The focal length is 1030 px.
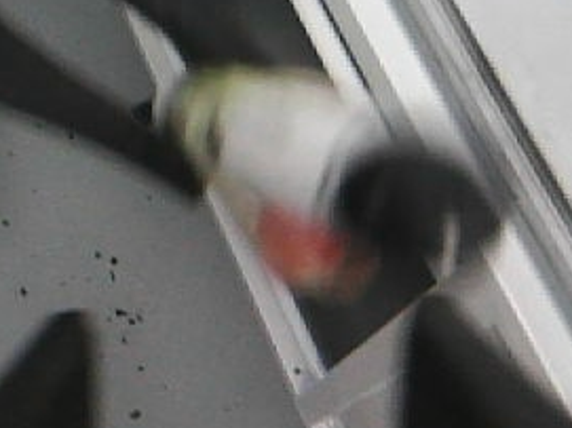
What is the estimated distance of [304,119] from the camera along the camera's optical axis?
13.6cm

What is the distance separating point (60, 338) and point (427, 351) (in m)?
0.036

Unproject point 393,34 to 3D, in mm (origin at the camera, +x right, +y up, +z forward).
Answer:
(35, 58, 333)

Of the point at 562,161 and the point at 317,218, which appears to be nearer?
the point at 317,218

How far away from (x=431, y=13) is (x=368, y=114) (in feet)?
0.535

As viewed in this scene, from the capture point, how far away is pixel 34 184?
1136mm

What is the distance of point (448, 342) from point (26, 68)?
7.8 centimetres

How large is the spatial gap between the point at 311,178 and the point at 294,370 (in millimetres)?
504

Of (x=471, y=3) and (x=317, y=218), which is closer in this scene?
(x=317, y=218)

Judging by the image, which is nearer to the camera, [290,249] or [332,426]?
[290,249]

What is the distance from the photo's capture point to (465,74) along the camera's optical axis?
28.4cm

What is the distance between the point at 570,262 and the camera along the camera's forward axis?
0.273m

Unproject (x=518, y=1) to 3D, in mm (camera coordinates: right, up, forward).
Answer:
(57, 52, 249)

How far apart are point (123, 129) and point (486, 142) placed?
155 millimetres

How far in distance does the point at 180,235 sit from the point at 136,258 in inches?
2.15

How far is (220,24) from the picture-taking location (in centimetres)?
15.6

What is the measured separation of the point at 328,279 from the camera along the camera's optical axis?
14.2 centimetres

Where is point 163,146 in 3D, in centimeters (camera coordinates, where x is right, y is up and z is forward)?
(-1.9, 1.0, 15.7)

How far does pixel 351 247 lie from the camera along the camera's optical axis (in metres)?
0.134

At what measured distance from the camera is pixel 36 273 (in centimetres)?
110.4

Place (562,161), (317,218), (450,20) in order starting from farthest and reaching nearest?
(450,20) > (562,161) > (317,218)

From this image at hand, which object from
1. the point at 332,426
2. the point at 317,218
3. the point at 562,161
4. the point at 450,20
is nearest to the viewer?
the point at 317,218

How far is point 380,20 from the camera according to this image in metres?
0.335
